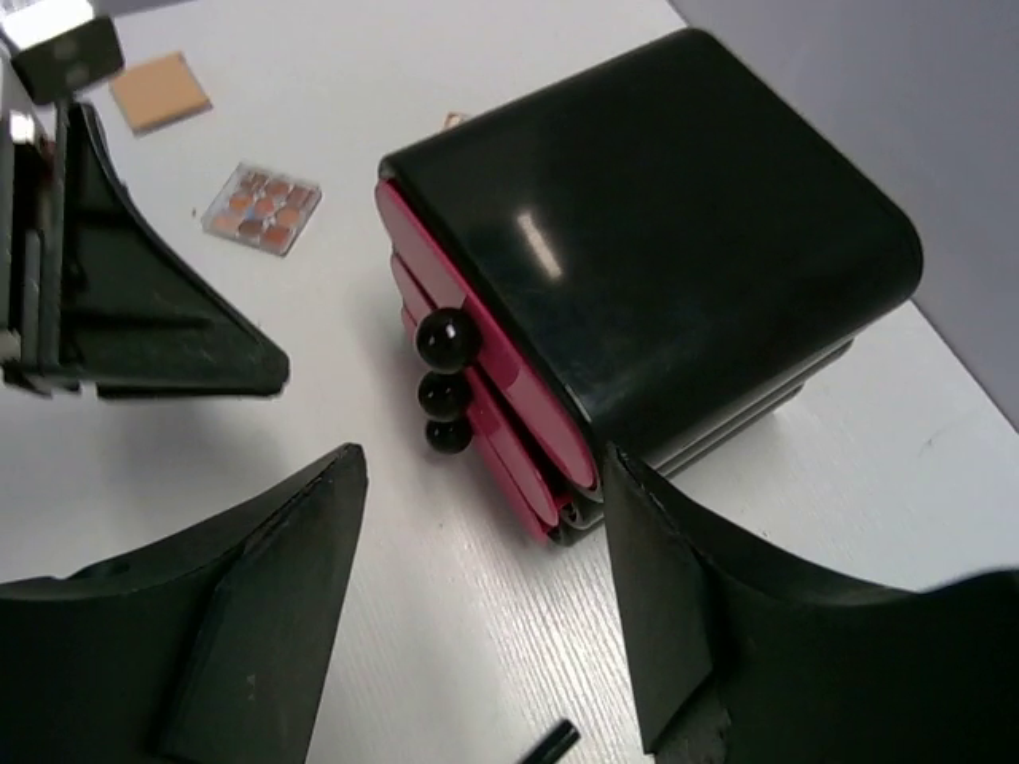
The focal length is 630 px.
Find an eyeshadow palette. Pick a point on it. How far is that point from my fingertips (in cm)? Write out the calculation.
Where the fingertips would meet: at (483, 461), depth: about 14.9 cm
Eyeshadow palette: at (263, 207), depth: about 49.7 cm
Forward = object depth - fingertip depth = 49.7 - 14.9 = 34.8 cm
Right of the fingertips: about -19.1 cm
Down from the fingertips: about -16.4 cm
Straight-line distance = sqrt(forward^2 + right^2 + down^2) = sqrt(34.8^2 + (-19.1)^2 + (-16.4)^2) = 43.0 cm
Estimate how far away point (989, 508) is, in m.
0.424
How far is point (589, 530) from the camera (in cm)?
39.1
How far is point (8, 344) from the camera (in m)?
0.203
